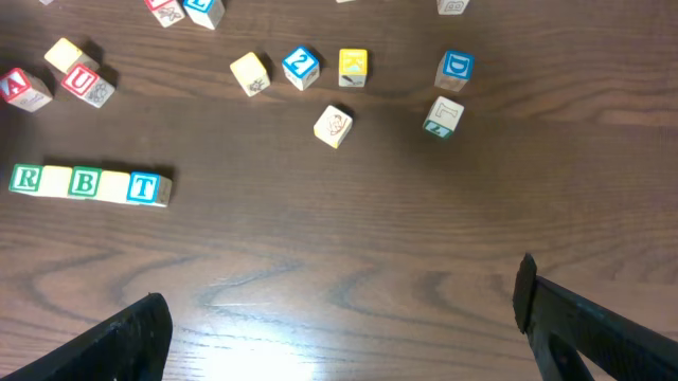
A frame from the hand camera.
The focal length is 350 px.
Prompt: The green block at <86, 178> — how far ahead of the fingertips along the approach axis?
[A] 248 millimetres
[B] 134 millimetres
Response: A

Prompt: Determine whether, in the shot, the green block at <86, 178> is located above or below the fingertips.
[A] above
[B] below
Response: A

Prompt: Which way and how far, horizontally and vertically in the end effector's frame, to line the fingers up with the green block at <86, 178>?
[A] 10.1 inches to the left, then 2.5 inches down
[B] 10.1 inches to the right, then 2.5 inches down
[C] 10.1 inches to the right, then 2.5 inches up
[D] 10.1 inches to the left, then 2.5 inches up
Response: A

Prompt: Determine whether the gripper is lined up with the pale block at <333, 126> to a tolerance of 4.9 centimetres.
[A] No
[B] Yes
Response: B

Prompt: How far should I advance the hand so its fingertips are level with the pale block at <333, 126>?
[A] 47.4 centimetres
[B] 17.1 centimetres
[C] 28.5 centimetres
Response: C

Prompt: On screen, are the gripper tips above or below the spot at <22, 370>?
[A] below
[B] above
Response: B

